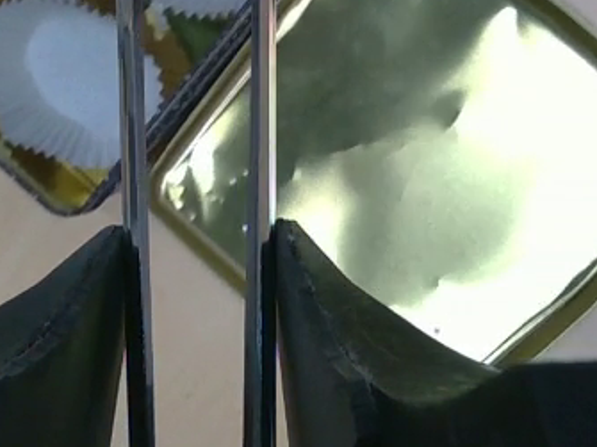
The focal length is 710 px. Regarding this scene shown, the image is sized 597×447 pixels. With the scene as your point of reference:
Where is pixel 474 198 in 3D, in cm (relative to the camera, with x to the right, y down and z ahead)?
(7.4, -1.1, 30.8)

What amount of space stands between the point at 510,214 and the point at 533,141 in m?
0.032

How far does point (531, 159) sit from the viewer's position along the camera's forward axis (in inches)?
11.81

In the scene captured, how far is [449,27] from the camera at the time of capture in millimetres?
290

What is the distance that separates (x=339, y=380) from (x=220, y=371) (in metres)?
0.280

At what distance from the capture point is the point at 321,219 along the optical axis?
12.49 inches

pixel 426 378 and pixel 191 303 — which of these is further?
pixel 191 303

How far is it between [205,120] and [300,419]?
0.772 feet

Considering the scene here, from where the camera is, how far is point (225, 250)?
325 millimetres

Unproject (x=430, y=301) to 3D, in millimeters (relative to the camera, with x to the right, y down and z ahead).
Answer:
(57, 34, 321)

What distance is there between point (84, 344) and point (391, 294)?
9.42 inches

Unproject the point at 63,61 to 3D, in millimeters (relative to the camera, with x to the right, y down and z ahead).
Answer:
(-100, -69, 287)

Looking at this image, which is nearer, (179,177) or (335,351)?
(335,351)

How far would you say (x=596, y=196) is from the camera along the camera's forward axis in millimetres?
300

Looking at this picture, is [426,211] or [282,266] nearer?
[282,266]

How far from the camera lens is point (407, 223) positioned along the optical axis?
0.313 meters

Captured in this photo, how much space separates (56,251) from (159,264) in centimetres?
5.4

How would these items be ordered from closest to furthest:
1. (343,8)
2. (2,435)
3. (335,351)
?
(2,435) < (335,351) < (343,8)

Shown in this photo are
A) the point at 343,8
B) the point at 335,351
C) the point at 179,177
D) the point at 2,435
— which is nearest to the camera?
the point at 2,435

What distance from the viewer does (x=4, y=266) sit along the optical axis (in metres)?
0.344

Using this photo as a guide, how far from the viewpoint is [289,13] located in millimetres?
296

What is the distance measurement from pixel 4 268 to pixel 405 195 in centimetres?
19.9

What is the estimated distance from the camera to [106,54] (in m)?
0.284
